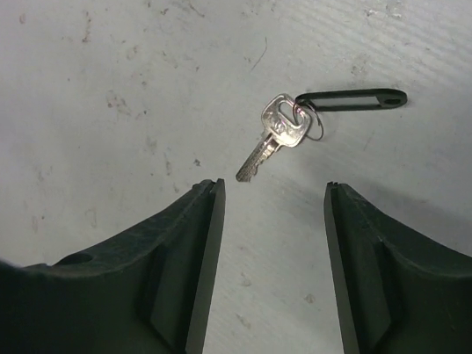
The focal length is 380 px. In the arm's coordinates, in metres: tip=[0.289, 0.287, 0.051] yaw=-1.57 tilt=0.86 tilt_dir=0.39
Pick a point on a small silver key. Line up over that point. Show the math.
Small silver key: at (285, 133)
Spot straight below the gripper: (309, 171)
Offset right in the picture ≈ -0.013 m
Offset up in the picture ≈ 0.019 m
Picture right, in the arm's axes = (cos(yaw), sin(yaw)) = (cos(-1.57), sin(-1.57)) = (0.001, -1.000)
Picture up, in the arm's axes = (-sin(yaw), cos(yaw)) = (1.000, 0.001)
Move = offset right × picture right + offset up × picture up = -0.013 × (0.001, -1.000) + 0.019 × (1.000, 0.001) = (0.019, 0.013) m
Target = tip + move = (0.289, 0.287) + (0.019, 0.013) = (0.308, 0.300) m
Length of the move = √(0.019² + 0.013²) = 0.023 m
Lined up to begin with (within 0.02 m)? 0.023 ≥ 0.02, so no
